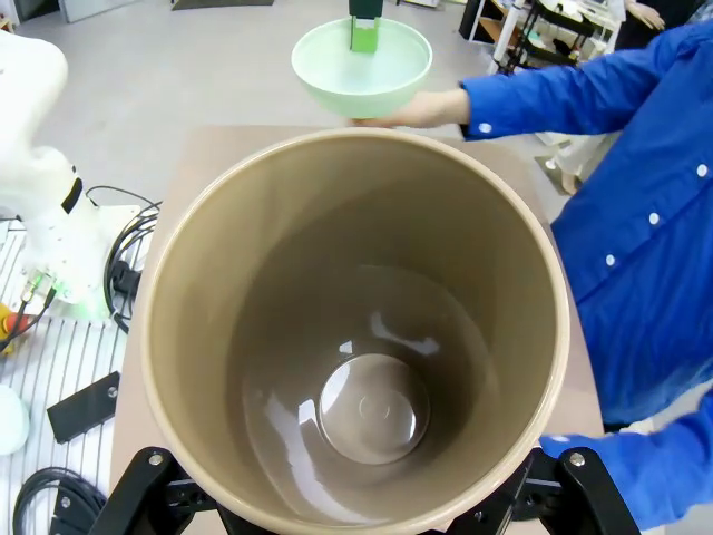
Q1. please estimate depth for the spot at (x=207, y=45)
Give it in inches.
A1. ~89.9in

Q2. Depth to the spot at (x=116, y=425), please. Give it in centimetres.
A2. ~37.2cm

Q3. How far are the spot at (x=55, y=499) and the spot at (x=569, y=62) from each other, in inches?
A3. ~114.4in

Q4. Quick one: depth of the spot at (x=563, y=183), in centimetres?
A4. ~200.7cm

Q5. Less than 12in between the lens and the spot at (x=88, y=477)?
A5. no

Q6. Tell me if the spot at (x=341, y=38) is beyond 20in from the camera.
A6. no

